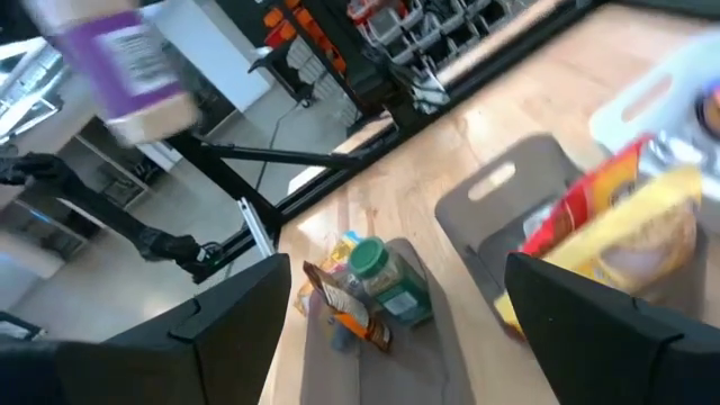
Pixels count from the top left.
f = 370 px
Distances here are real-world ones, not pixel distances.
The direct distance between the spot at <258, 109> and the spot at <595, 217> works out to 5531mm.
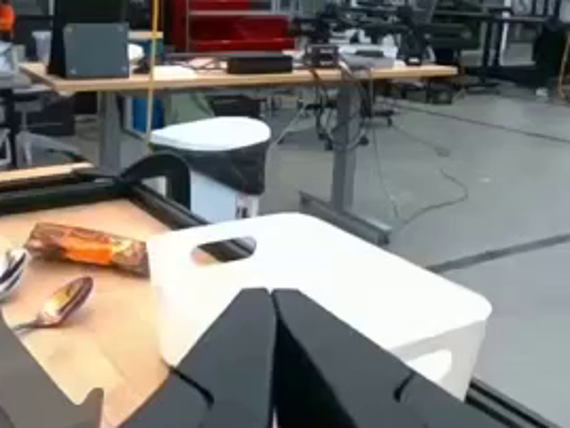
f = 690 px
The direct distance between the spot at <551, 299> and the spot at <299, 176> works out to 1698mm.
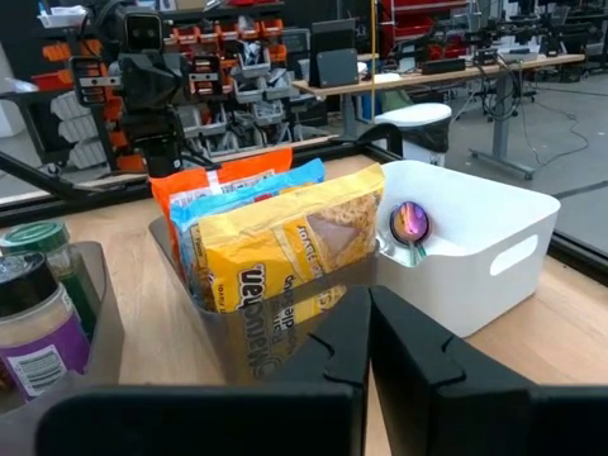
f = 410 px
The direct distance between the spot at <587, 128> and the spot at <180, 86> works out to 4189mm.
